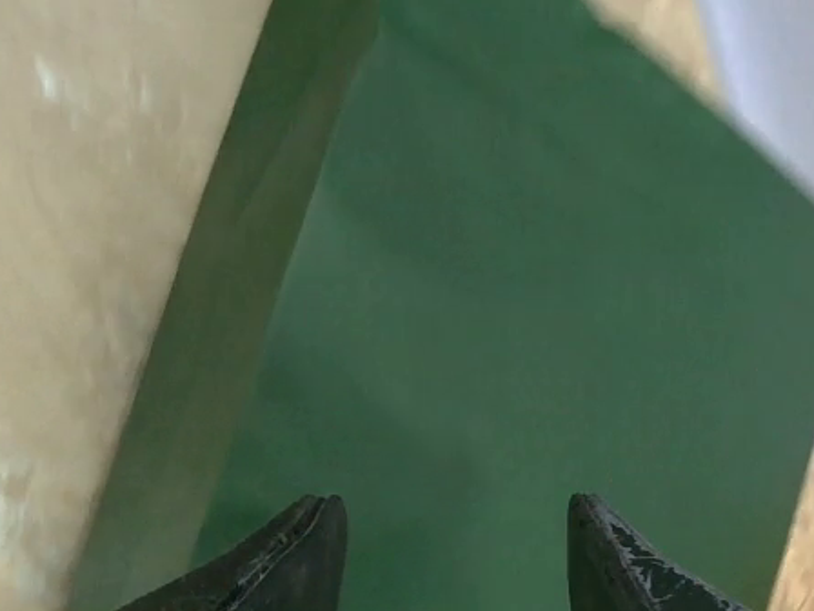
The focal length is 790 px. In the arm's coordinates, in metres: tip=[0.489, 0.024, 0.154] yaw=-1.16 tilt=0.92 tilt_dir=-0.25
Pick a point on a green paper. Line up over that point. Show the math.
Green paper: at (569, 279)
Where the gripper would land: (336, 455)
Offset right in the picture ≈ 0.074 m
Offset up in the picture ≈ 0.040 m
Picture right, in the arm's axes = (cos(yaw), sin(yaw)) = (cos(-1.16), sin(-1.16)) = (0.399, -0.917)
Picture up, in the arm's axes = (-sin(yaw), cos(yaw)) = (0.917, 0.399)
Move = offset right × picture right + offset up × picture up = 0.074 × (0.399, -0.917) + 0.040 × (0.917, 0.399) = (0.066, -0.052) m
Target = tip + move = (0.489, 0.024) + (0.066, -0.052) = (0.555, -0.028) m
Length of the move = √(0.066² + (-0.052)²) = 0.084 m
Lined up before the move (within 0.02 m)? 0.084 ≥ 0.02, so no
